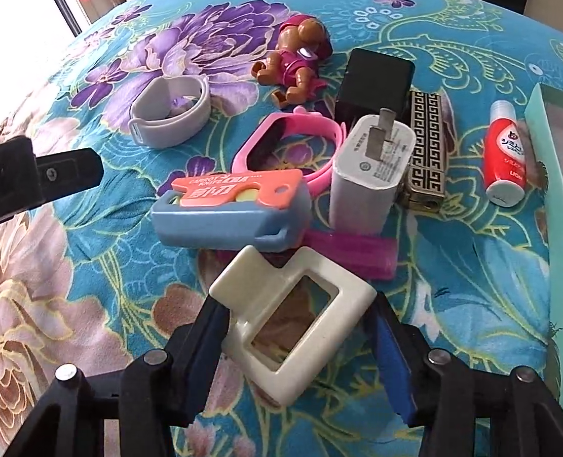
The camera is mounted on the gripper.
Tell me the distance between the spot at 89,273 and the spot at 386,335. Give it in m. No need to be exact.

0.16

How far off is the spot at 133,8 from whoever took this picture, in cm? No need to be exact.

36

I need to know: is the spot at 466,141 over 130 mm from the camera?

Yes.

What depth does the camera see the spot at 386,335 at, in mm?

85

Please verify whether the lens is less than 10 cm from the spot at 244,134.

No.

